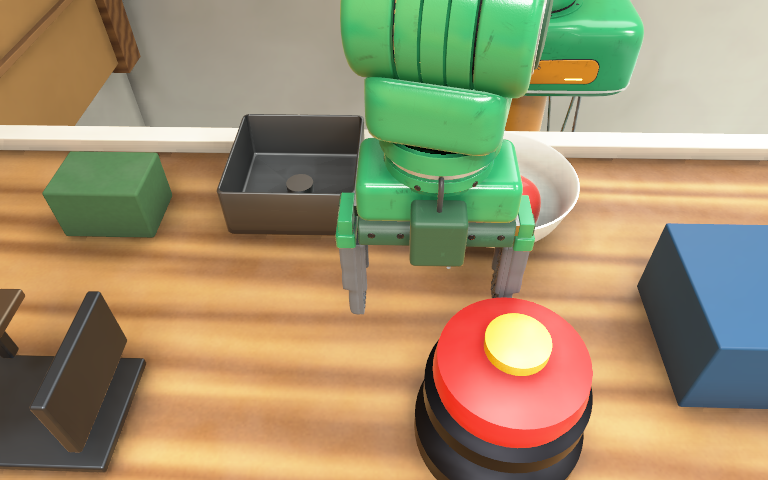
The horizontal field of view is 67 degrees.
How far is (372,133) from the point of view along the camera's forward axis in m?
0.300

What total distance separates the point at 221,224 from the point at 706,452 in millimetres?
462

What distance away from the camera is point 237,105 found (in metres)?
2.035

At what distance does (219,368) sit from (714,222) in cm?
49.1

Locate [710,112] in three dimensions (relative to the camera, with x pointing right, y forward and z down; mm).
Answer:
(1112, 1987, -434)

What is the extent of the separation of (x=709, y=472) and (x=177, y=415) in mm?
387

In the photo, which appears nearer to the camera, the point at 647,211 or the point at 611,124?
the point at 647,211

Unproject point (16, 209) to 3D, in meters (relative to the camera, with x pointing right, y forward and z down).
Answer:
(-0.382, 0.607, -0.032)

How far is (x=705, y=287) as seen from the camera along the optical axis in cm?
42.2

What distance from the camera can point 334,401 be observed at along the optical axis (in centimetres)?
45.0

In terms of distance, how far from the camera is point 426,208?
32.7 cm

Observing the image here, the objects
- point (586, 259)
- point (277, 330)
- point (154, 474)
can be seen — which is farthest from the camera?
point (586, 259)

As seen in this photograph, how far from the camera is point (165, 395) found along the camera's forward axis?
45.5cm

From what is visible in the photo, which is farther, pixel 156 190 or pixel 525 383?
pixel 156 190

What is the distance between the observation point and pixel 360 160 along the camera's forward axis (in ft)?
1.136

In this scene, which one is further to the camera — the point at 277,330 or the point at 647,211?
the point at 647,211

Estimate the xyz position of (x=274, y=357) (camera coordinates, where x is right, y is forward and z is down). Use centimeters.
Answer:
(-9.0, 47.8, 9.6)

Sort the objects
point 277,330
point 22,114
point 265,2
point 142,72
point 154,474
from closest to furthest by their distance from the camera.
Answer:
point 154,474, point 277,330, point 22,114, point 265,2, point 142,72

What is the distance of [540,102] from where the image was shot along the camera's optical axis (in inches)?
46.12

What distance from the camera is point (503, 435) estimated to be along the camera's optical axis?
13.37 inches

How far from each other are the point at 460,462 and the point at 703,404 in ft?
0.647

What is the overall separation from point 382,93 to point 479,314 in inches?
6.67

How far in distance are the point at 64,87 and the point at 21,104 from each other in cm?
17.9
